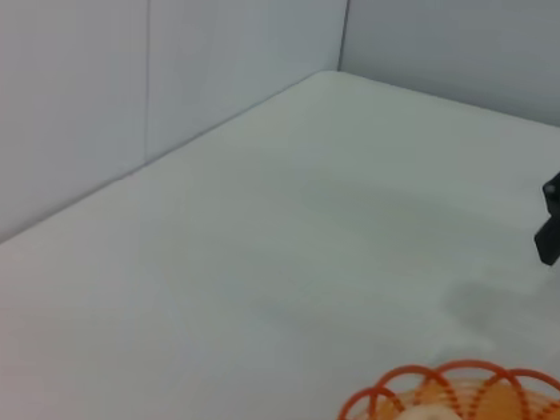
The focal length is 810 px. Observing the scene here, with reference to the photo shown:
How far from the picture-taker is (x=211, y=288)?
51.6 cm

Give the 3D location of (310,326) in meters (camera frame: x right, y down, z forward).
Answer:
(0.018, 0.071, 0.491)

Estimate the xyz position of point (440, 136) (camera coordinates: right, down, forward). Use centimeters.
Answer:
(15.9, -7.3, 80.0)

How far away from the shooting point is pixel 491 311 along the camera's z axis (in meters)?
0.527

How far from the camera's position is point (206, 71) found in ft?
2.287

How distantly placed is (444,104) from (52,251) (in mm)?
504

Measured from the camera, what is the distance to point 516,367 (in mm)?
477

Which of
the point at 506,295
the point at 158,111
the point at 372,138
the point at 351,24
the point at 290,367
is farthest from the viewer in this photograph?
the point at 351,24

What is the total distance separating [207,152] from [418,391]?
0.364 m

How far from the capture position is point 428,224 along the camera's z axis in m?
0.628

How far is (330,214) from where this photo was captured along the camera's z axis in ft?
2.053

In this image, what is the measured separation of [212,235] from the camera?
0.576 m

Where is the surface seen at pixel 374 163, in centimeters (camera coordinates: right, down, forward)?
(8.4, -4.2, 72.3)

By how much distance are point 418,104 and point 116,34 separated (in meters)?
0.402

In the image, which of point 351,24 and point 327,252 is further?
point 351,24

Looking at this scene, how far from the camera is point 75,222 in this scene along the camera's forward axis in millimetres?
569

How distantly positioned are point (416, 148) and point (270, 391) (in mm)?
388

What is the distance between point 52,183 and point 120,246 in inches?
2.59

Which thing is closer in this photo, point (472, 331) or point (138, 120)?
point (472, 331)

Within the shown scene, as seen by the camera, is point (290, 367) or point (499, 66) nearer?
point (290, 367)

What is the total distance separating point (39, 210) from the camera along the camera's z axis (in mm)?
562

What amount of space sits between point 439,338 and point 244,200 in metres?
0.202

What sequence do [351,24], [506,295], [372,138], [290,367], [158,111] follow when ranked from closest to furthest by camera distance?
1. [290,367]
2. [506,295]
3. [158,111]
4. [372,138]
5. [351,24]
